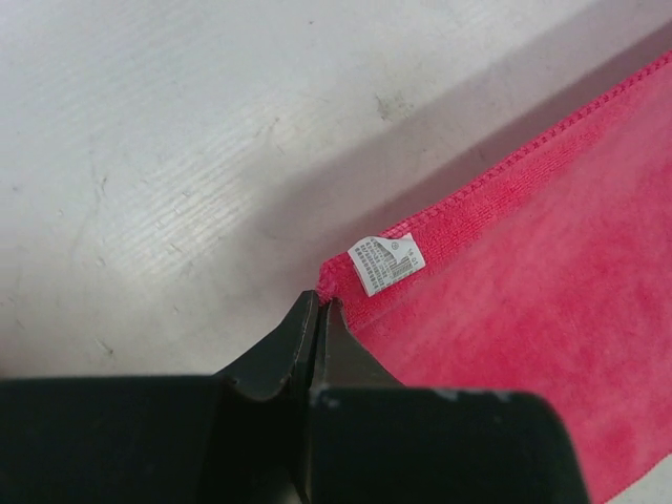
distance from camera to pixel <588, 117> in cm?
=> Around 19.2 centimeters.
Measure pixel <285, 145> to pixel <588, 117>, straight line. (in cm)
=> ~14.5 centimeters
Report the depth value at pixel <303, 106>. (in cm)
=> Somewhere near 20.3 centimeters.
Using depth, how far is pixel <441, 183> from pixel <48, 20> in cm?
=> Approximately 19.9 centimeters.
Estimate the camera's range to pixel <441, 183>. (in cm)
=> It's about 22.0 centimeters away.
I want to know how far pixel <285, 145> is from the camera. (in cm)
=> It's about 20.5 centimeters away.
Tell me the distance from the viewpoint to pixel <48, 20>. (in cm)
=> Somewhere near 18.1 centimeters.
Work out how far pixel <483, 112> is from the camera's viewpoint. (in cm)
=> It's 21.6 centimeters away.
